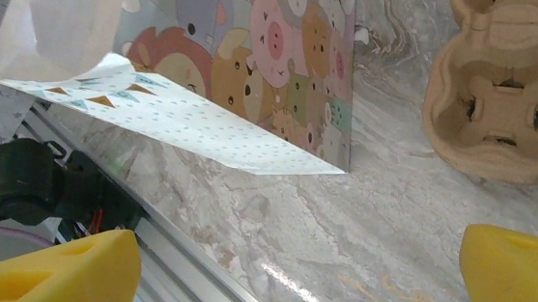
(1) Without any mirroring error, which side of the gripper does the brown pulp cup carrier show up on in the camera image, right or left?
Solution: right
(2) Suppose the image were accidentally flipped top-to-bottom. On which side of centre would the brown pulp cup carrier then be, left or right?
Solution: right
